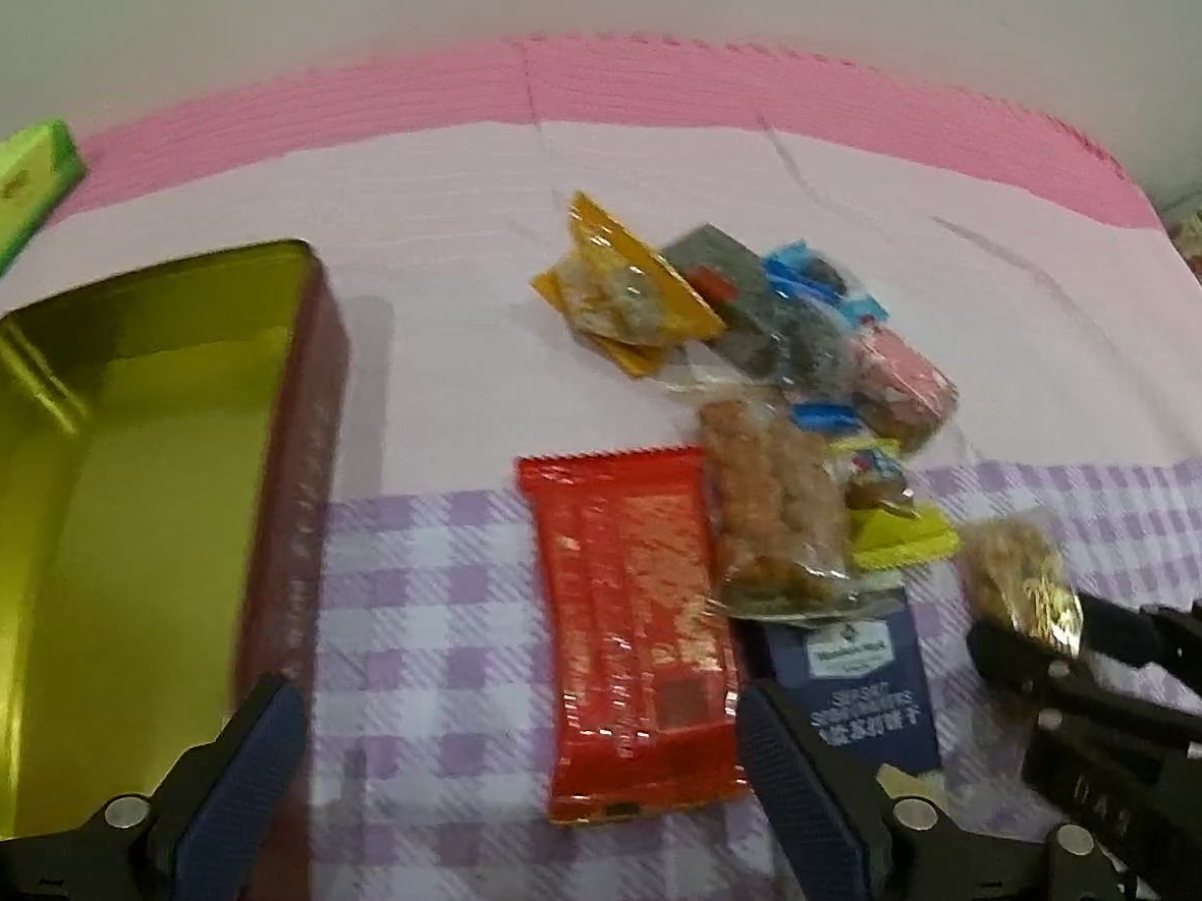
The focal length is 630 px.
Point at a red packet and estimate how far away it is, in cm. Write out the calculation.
Location: (630, 616)
Endpoints: (550, 641), (728, 625)
Apparent span = sqrt((728 - 550)^2 + (641 - 625)^2) = 179 px
True span: about 5.2 cm
Distance from the camera = focal length * true span / apparent span = 630 * 5.2 / 179 = 18.3 cm
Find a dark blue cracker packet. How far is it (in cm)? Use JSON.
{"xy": [865, 686], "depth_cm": 15.9}
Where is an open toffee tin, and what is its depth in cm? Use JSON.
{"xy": [305, 452], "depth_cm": 18.3}
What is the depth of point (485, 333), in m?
0.238
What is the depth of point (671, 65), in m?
0.355
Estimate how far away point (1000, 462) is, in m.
0.203
